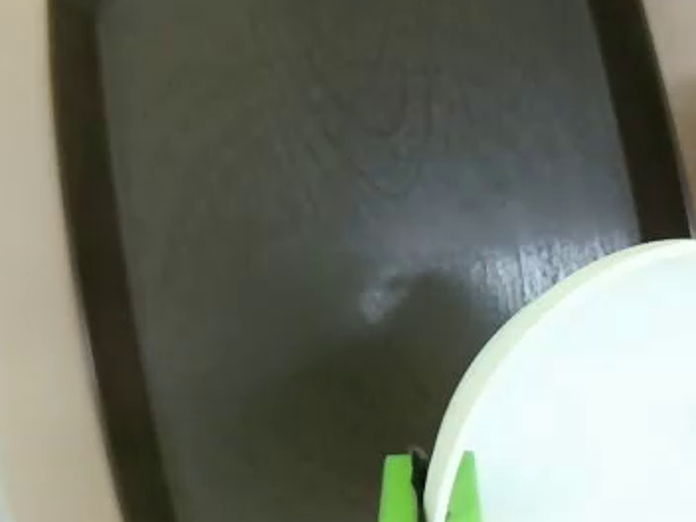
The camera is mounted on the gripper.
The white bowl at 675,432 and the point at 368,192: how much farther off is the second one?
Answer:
184 millimetres
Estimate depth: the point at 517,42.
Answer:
356 millimetres
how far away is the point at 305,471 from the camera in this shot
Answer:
333 millimetres
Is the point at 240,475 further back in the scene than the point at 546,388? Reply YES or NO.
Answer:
YES
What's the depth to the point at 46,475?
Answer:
324 millimetres
